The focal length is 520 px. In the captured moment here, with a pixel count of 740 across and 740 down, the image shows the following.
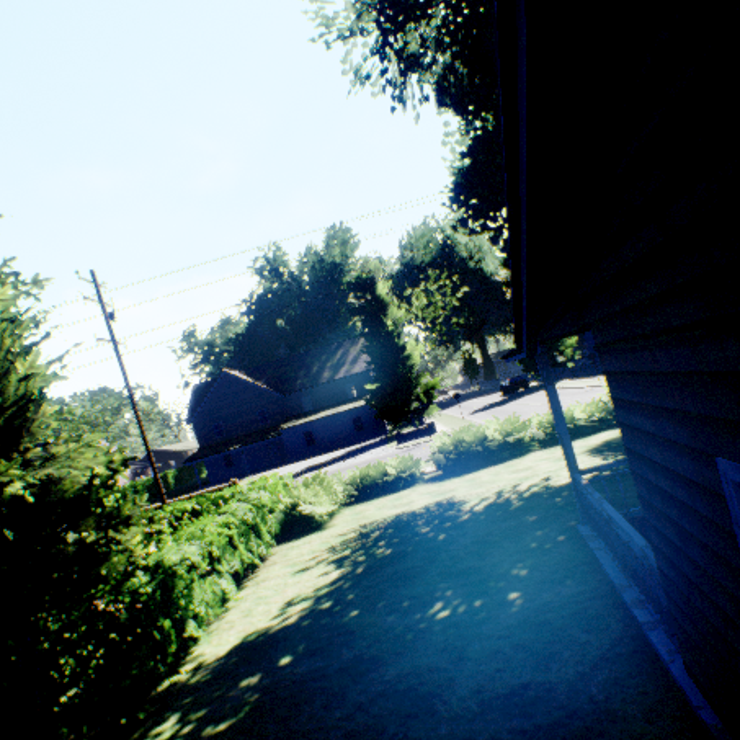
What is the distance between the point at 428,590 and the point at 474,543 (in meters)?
2.18

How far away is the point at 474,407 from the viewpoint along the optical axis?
53669 mm

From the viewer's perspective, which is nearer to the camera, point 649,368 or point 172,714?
point 649,368

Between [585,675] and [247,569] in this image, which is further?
[247,569]

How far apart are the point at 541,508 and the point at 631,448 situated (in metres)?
7.87

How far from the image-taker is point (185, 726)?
22.1ft

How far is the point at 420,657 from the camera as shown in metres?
6.68

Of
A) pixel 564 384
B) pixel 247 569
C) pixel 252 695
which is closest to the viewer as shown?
pixel 252 695

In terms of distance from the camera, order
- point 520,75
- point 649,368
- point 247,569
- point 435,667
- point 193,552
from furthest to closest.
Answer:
point 247,569 → point 193,552 → point 435,667 → point 649,368 → point 520,75

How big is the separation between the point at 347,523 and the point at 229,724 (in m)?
9.91

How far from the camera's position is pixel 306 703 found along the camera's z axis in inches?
252

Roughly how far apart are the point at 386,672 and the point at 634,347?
5.34 metres

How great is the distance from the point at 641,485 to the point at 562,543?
5366mm

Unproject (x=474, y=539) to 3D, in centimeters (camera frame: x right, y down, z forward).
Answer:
(227, 370, 1092)

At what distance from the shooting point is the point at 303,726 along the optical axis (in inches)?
233

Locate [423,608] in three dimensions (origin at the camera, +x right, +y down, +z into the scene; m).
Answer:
(0.89, 3.93, 8.20)

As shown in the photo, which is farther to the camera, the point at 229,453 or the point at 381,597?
the point at 229,453

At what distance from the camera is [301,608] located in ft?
32.5

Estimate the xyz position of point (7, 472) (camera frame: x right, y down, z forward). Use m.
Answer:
(-4.69, 1.37, 6.86)

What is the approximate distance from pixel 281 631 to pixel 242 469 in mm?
49711

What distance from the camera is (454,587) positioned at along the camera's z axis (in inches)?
342

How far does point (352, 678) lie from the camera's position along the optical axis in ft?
21.9

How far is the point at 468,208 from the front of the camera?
2272 cm
